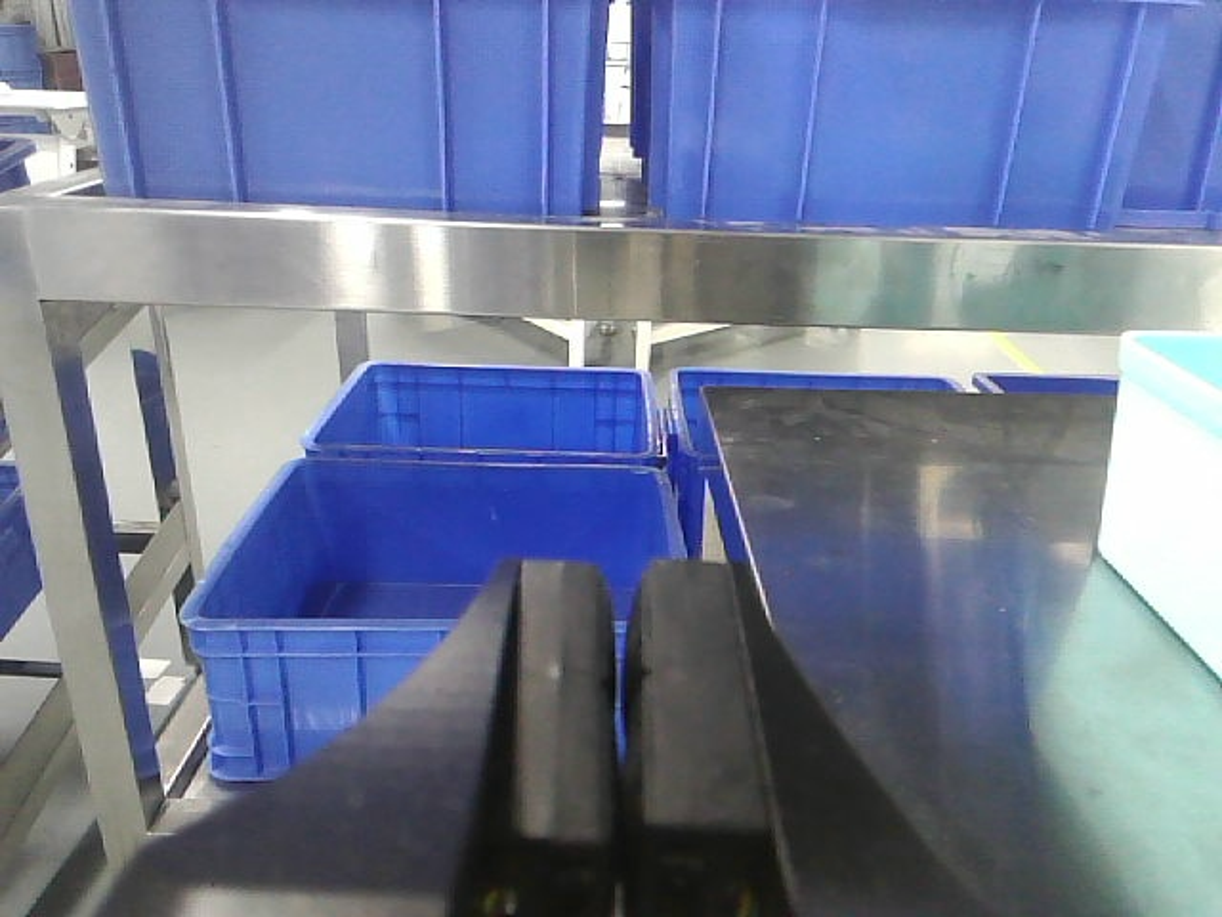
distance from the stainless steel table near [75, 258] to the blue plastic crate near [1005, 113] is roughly 60.8 centimeters
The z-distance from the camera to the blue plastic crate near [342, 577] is 108.4 centimeters.
